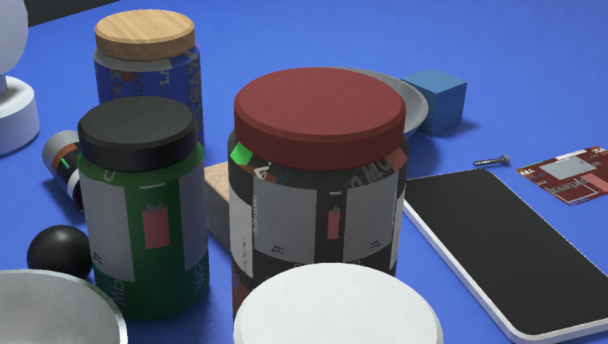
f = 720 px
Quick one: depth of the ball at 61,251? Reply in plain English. The estimated depth of the ball at 61,251 from the camera is 0.375 metres.
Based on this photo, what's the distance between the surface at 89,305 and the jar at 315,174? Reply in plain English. The estimated distance from the jar at 315,174 to the surface at 89,305 is 0.148 metres.
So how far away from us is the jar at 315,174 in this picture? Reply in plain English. From the viewpoint of this photo, the jar at 315,174 is 0.264 metres away.
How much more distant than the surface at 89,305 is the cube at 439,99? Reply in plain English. Taking the surface at 89,305 as the reference, the cube at 439,99 is farther away by 0.207 metres.
